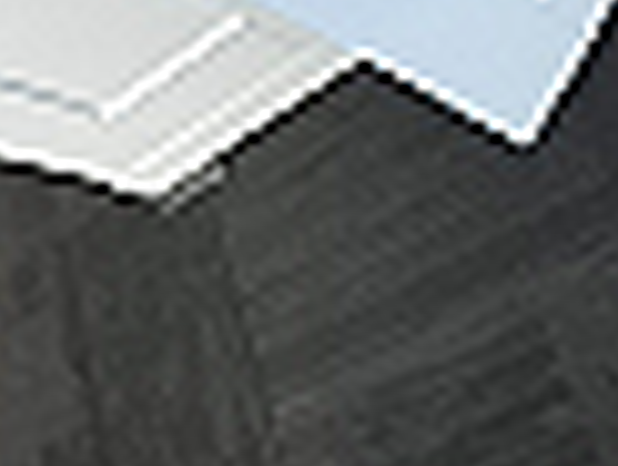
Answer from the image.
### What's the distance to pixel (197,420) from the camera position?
The depth is 1.014 m.

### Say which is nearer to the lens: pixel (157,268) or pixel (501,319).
Pixel (501,319) is nearer.

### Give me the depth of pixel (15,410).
About 1.200 m.

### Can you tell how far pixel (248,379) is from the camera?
I'd say 0.981 m.

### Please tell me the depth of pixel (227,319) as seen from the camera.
About 1.012 m from the camera.

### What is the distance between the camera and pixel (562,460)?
The depth is 0.764 m.

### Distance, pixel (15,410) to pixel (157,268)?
I'd say 0.290 m.

